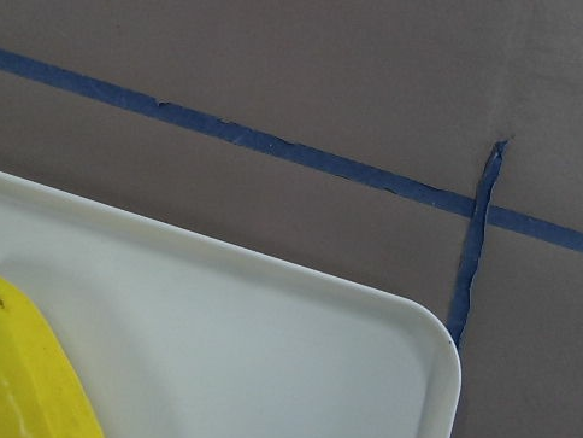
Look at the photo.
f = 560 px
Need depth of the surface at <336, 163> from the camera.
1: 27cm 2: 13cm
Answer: 1: 27cm
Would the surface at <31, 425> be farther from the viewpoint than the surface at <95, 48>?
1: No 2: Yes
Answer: 1: No
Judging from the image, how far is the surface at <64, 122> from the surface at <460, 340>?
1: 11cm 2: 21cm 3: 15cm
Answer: 2: 21cm
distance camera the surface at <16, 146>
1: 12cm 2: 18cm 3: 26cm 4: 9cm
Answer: 3: 26cm
